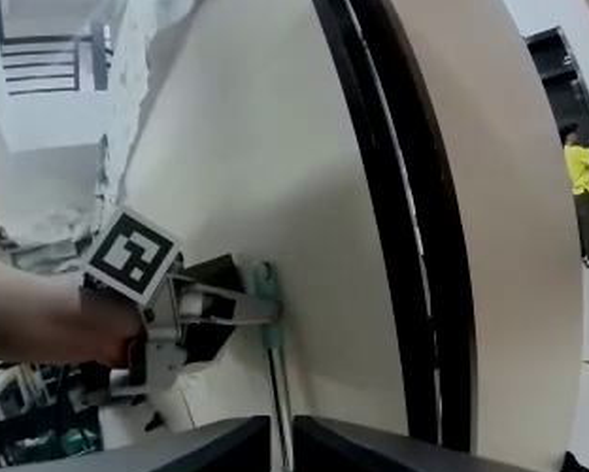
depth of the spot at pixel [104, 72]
269 cm
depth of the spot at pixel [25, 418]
90 cm
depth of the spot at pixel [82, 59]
257 cm
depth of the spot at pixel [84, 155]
244 cm
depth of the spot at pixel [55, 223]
263 cm
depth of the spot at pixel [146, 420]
168 cm
